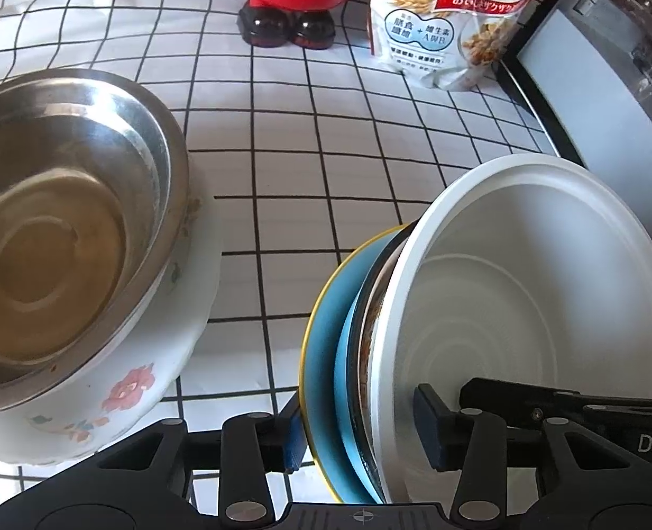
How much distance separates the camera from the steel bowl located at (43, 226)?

Its depth is about 17.4 cm.

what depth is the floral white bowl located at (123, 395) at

14.0 cm or so.

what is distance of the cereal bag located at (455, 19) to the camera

That's 28.1 cm.

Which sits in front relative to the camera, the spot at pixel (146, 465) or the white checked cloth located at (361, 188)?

That would be the spot at pixel (146, 465).

